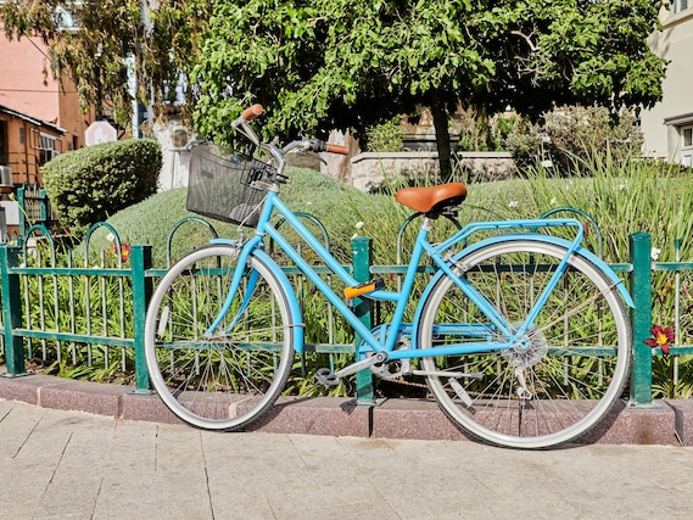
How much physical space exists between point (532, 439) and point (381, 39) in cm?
651

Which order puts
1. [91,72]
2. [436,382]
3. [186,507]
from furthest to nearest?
[91,72] > [436,382] > [186,507]

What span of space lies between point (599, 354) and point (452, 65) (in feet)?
19.3

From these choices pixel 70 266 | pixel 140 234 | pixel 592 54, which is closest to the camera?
pixel 70 266

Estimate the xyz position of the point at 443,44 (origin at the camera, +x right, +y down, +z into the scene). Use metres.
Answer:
(1.08, -2.38, 8.98)

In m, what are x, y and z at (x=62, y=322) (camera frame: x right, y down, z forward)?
(-1.80, 0.39, 5.17)

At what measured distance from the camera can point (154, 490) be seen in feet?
10.4

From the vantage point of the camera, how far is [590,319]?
12.9 ft

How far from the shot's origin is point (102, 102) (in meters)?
16.0

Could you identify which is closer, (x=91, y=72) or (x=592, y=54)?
(x=592, y=54)

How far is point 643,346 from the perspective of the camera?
3690mm

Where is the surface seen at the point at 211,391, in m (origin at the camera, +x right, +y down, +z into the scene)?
(-0.72, 0.70, 4.34)

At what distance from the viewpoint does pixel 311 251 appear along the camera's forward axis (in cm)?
477

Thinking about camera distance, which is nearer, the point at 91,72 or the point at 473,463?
the point at 473,463

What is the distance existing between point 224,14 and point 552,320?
788 cm

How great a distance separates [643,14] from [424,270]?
24.2 ft

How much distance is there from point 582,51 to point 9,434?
25.7 ft

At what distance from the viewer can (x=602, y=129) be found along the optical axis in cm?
1504

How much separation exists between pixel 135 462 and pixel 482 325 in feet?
5.31

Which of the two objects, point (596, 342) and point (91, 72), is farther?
point (91, 72)

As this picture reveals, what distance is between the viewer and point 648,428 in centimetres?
362

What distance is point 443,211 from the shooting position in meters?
3.54

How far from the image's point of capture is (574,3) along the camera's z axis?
943cm
